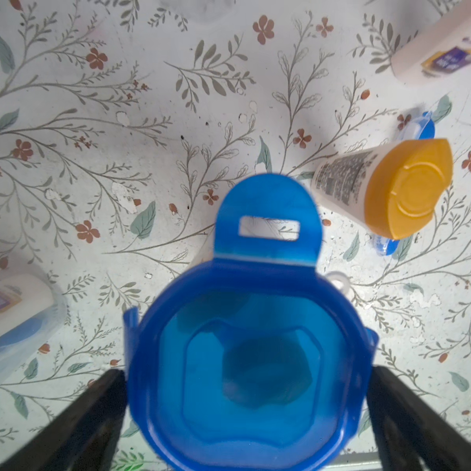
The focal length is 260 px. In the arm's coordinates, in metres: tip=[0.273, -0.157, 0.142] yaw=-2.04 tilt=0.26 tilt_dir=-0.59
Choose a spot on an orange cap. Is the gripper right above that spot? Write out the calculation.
Orange cap: pixel (411, 179)
Going straight down, the gripper lands at: (248, 259)
Offset right in the picture ≈ 0.067 m
Offset up in the picture ≈ 0.067 m
Picture right, in the arm's axes = (cos(yaw), sin(yaw)) = (cos(-2.04), sin(-2.04)) = (-0.452, -0.892)
Picture up, in the arm's axes = (-sin(yaw), cos(yaw)) = (0.892, -0.452)
Move = offset right * picture right + offset up * picture up = 0.067 * (-0.452, -0.892) + 0.067 * (0.892, -0.452) = (0.029, -0.090) m
New position = tip + move = (0.273, -0.157) + (0.029, -0.090) = (0.302, -0.247) m
Distance to move = sqrt(0.029^2 + (-0.090)^2) = 0.095 m
Lined up (within 0.02 m)? 0.095 >= 0.02, so no
